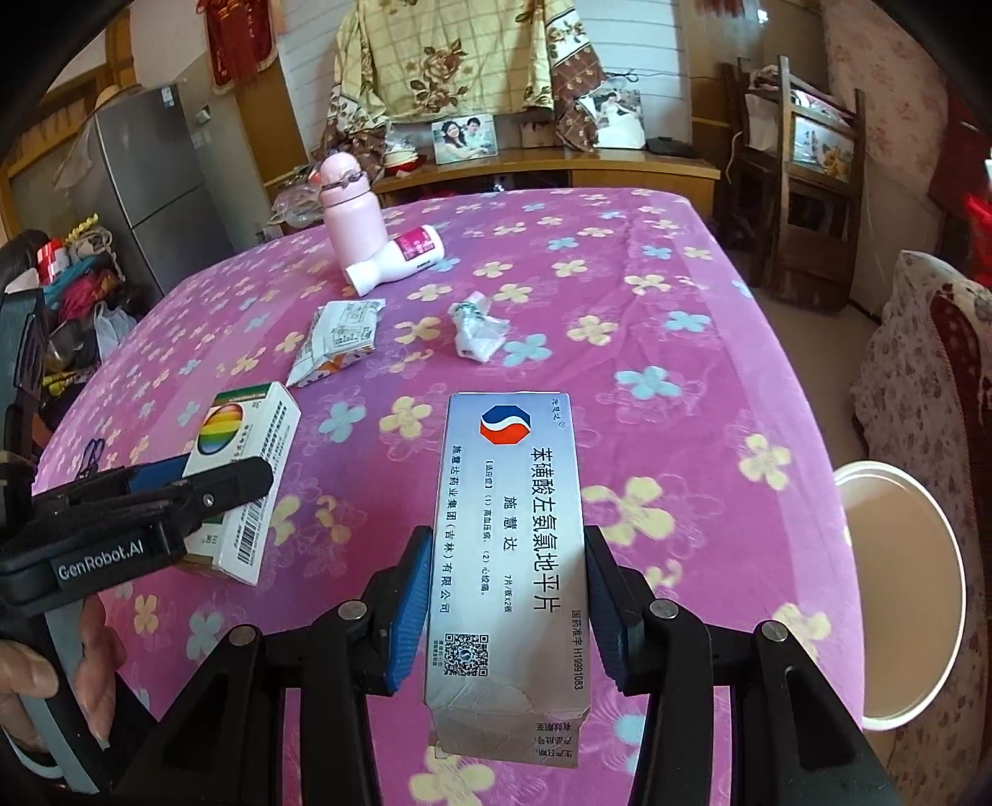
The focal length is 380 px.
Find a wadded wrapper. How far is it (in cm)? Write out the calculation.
Position in the image: (478, 329)
Edge pixels: (454, 303), (495, 353)
Apparent span = √((495 - 454)² + (353 - 303)²) = 65 px
True span ≈ 4.9 cm
Depth = focal length × true span / apparent span = 380 × 4.9 / 65 = 28.6 cm
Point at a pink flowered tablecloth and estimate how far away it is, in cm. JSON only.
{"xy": [682, 385], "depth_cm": 24.0}
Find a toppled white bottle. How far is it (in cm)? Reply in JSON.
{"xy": [397, 258], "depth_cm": 37.7}
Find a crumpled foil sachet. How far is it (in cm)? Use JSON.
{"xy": [338, 341], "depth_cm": 28.2}
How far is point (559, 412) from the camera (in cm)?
13.6
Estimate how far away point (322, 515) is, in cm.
21.4
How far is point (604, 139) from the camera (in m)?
1.13
